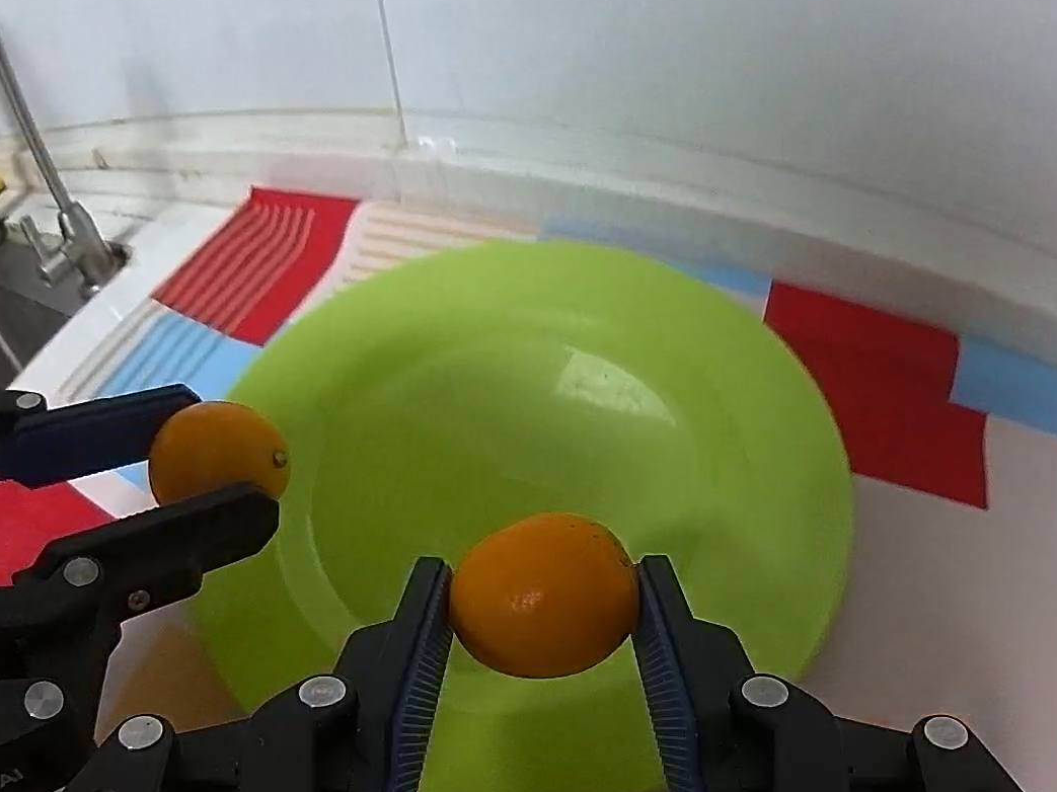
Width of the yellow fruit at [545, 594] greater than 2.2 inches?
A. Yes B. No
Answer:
B
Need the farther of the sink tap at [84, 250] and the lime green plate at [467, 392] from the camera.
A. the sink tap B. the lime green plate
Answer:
A
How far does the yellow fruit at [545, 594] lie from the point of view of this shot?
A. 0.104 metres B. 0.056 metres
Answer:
A
